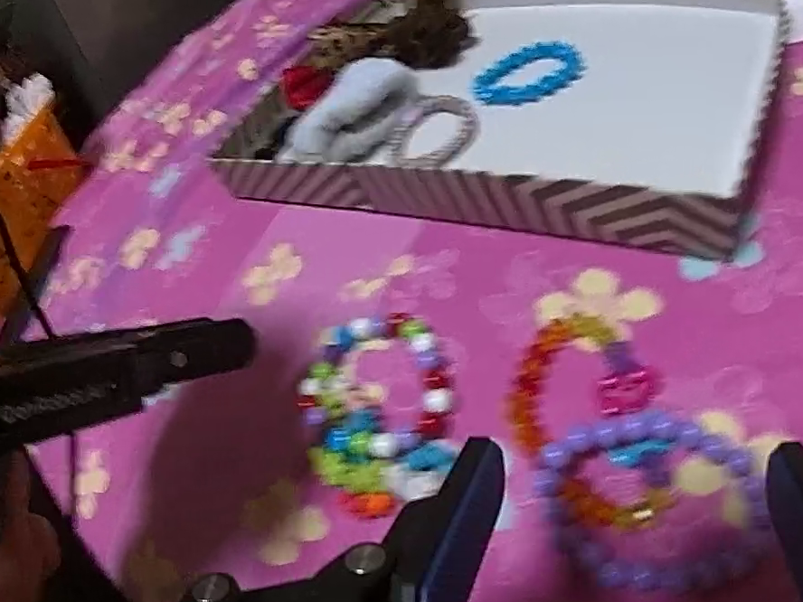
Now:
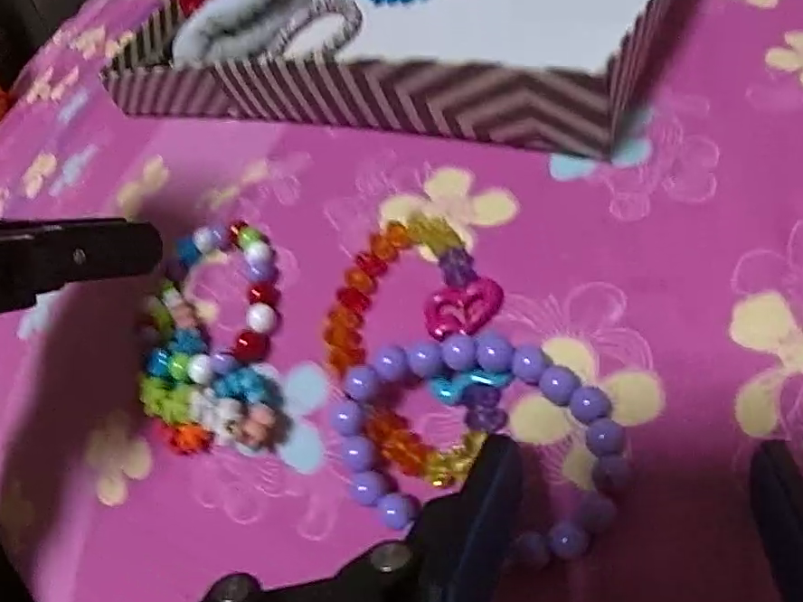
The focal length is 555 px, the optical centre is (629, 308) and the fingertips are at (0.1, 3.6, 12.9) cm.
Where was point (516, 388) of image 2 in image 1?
[681, 452]
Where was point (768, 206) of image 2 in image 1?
out of view
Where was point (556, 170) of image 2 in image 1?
[687, 270]
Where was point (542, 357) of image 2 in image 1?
[699, 427]
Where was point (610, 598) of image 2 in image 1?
out of view
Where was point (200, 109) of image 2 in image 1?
[327, 201]
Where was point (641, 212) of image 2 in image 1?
[762, 305]
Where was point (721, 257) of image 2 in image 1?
out of view
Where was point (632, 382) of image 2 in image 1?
[770, 442]
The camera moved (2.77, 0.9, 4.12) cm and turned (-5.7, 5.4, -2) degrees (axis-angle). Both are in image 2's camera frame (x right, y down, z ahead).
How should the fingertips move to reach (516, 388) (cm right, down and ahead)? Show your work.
Match in image 1: (681, 452)
Lens distortion: small
Corrected for the turn = (681, 452) rotated by (5.7, -5.4, 2) degrees = (624, 395)
Shift in x = 624 − 516 = 108 px
Pixels from centre = 624 − 629 = -5 px
Depth = (focal length × move right − pixels from centre × move ahead) / shift = (555 × 2.77 − (-5) × 4.12) / 108 = (1537.35 − (-20.6)) / 108 = 1557.95 / 108 = 14.4 cm
Right of the camera = (x − centre x) × depth / focal length = (516 − 629) × 14.4 / 555 = -2.9 cm
Down from the camera = (y − centre y) × depth / focal length = (388 − 308) × 14.4 / 555 = 2.1 cm
Offset = (right, down, depth) − fingertips = (-2.9, 2.1, 14.4) − (0.1, 3.6, 12.9) = (-3.0, -1.5, 1.5) cm
Is that point where the fingertips would close? no
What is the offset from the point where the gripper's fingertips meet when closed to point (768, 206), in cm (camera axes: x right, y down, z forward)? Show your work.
Match in image 1: out of view, so can't triangulate
Depth by eye ≈ 16.8 cm
Right of the camera ≈ 4.4 cm
Down from the camera ≈ -3.2 cm
Offset = (right, down, depth) − fingertips = (4.4, -3.2, 16.8) − (0.1, 3.6, 12.9) = (4.3, -6.8, 3.9) cm
Is that point where the fingertips would close? no
